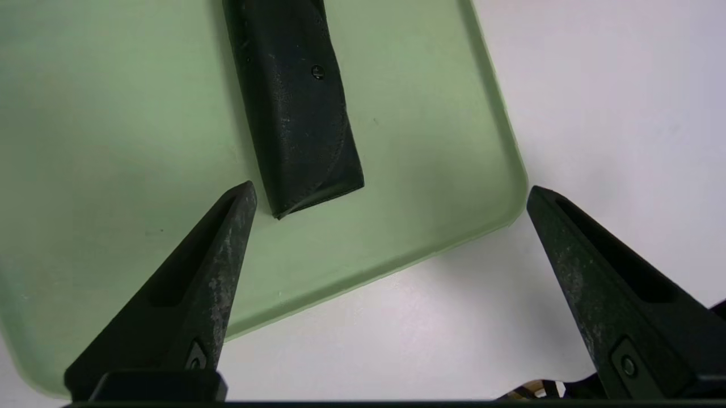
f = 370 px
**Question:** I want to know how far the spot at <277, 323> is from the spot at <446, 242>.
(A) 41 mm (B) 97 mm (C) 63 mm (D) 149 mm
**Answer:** D

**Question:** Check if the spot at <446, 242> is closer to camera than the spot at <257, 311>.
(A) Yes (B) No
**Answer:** B

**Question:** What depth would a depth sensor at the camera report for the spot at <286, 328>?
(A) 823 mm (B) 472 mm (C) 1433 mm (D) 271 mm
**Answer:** D

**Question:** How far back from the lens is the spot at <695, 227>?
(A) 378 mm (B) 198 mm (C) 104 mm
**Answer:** A

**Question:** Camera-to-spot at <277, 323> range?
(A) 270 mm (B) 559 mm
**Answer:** A

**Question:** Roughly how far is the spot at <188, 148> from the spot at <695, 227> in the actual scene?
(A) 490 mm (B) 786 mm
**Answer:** A

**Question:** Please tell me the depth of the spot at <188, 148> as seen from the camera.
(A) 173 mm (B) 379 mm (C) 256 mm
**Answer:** C

